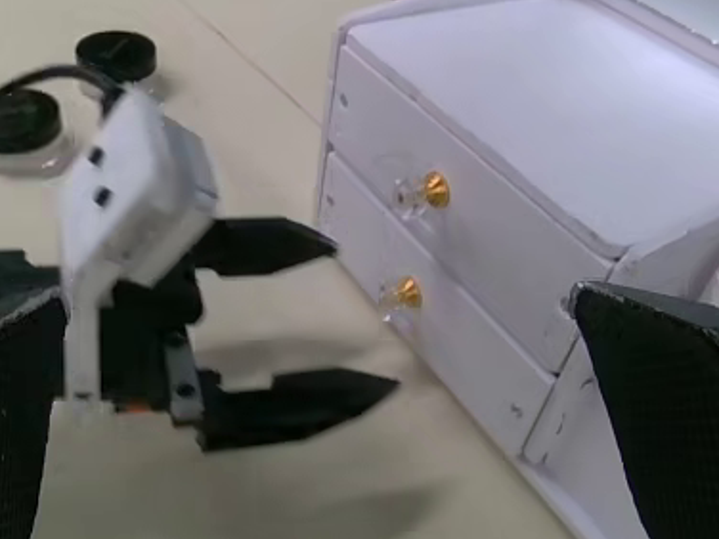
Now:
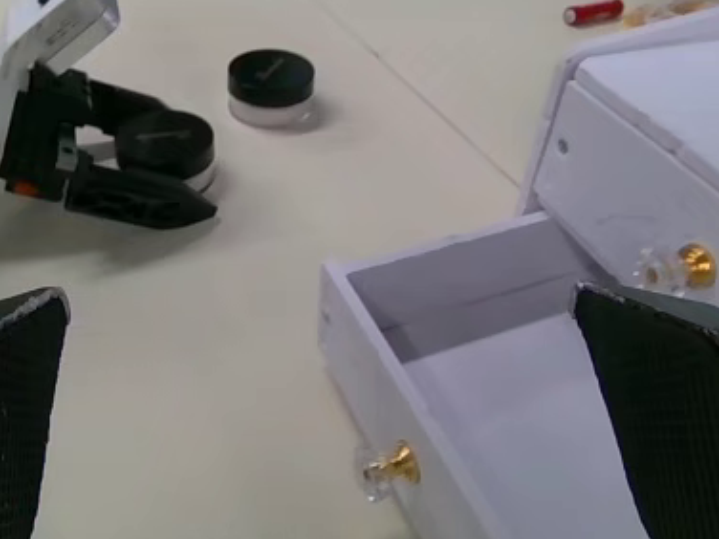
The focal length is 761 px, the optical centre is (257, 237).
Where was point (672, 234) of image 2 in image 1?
[419, 165]
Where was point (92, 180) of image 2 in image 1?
moved
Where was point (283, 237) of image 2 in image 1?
hidden
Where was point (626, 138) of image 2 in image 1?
[383, 90]
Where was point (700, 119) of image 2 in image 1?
[436, 71]
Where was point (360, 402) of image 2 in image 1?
hidden
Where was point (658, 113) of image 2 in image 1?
[404, 68]
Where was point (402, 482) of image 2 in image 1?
hidden
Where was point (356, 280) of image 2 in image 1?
hidden
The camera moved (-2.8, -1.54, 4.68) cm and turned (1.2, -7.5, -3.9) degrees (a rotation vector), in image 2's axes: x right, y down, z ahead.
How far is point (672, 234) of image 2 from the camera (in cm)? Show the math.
In image 1: (419, 165)
Lens distortion: small
Corrected for the turn = (419, 165) rotated by (-1.2, 7.5, 3.9) degrees = (531, 194)
Parallax in x = 531 - 672 = -141 px
Pixels from centre = 531 - 257 = 274 px
Depth = (focal length * move right - pixels from centre * move ahead) / parallax = (761 * (-2.8) - 274 * 4.68) / (-141) = (-2130.8 - 1282.32) / (-141) = -3413.12 / (-141) = 24.2 cm
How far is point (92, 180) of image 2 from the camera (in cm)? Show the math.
In image 1: it moved, so can't triangulate
Depth: about 35.5 cm
